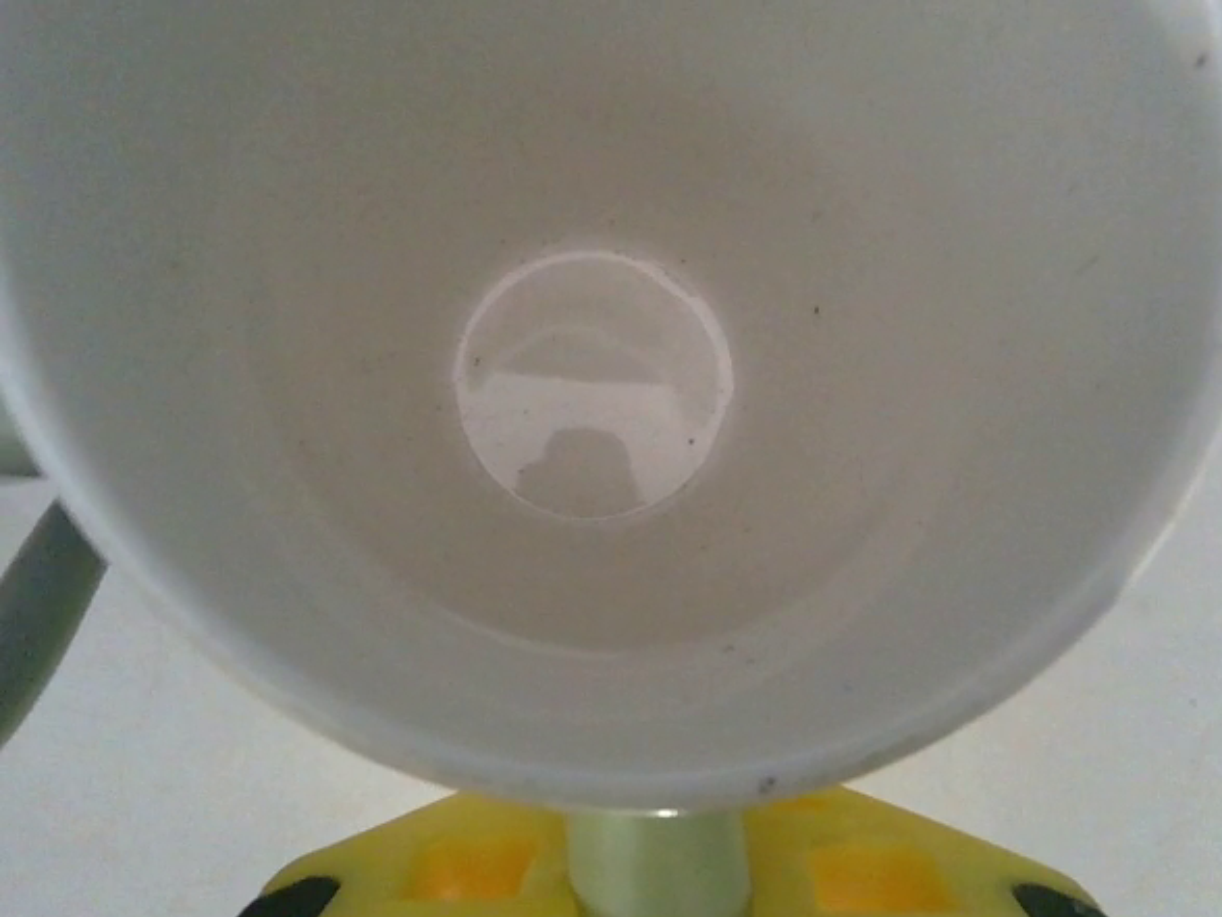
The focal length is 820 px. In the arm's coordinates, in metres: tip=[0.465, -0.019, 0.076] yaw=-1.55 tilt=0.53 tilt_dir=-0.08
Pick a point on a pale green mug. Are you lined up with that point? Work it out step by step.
Pale green mug: at (603, 312)
Spot straight below the gripper: (672, 791)
Gap right in the picture ~ -0.010 m
Gap up in the picture ~ 0.070 m
Picture right, in the arm's axes = (cos(yaw), sin(yaw)) = (cos(-1.55), sin(-1.55)) = (0.021, -1.000)
Picture up, in the arm's axes = (-sin(yaw), cos(yaw)) = (1.000, 0.021)
Move = gap right * picture right + gap up * picture up = -0.010 * (0.021, -1.000) + 0.070 * (1.000, 0.021) = (0.070, 0.011) m
Goal = tip + move = (0.465, -0.019) + (0.070, 0.011) = (0.535, -0.008) m
Distance to move = sqrt(0.070**2 + 0.011**2) = 0.071 m
Lined up (within 0.02 m)? 0.071 >= 0.02, so no
